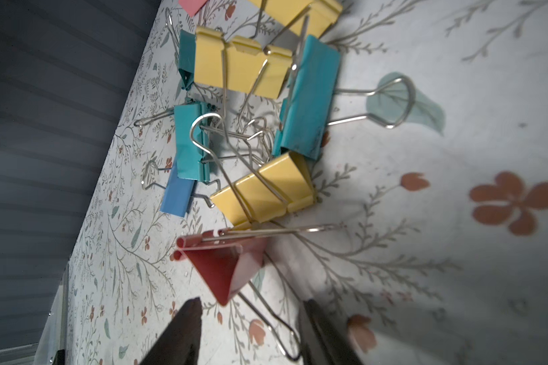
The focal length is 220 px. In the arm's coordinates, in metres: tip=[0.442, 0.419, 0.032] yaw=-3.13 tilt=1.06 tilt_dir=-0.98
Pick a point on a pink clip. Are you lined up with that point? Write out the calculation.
Pink clip: at (192, 6)
Going straight down, the gripper lands at: (279, 307)
Error right in the picture ≈ -0.094 m
Error up in the picture ≈ 0.272 m
Picture right, in the arm's axes = (cos(yaw), sin(yaw)) = (cos(-3.13), sin(-3.13)) = (-1.000, -0.012)
Picture up, in the arm's axes = (-sin(yaw), cos(yaw)) = (0.012, -1.000)
Move = error right * picture right + error up * picture up = -0.094 * (-1.000, -0.012) + 0.272 * (0.012, -1.000) = (0.097, -0.271) m
Goal = tip + move = (0.442, 0.419) + (0.097, -0.271) = (0.539, 0.148) m
Length of the move = sqrt(0.097^2 + (-0.271)^2) = 0.288 m
Lined up (within 0.02 m)? 0.288 >= 0.02, so no
